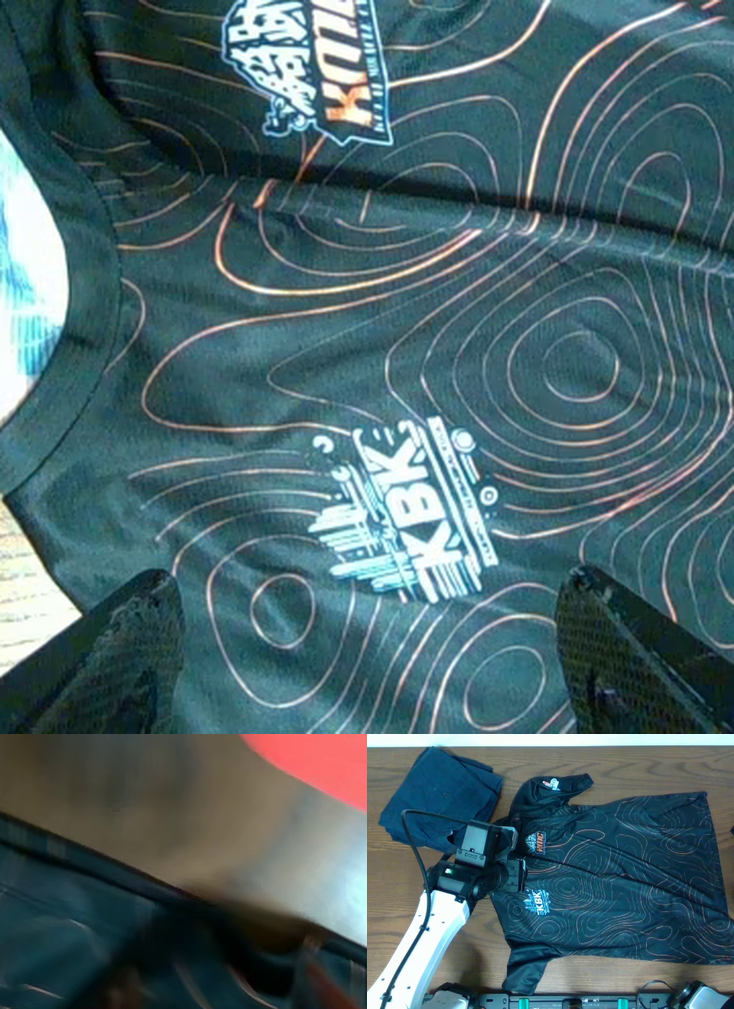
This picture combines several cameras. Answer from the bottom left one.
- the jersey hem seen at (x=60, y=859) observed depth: 16.2 centimeters
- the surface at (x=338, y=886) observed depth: 14.6 centimeters
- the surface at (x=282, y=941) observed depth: 15.4 centimeters
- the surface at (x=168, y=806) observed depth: 14.9 centimeters
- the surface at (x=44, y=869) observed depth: 16.5 centimeters
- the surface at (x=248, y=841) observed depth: 14.8 centimeters
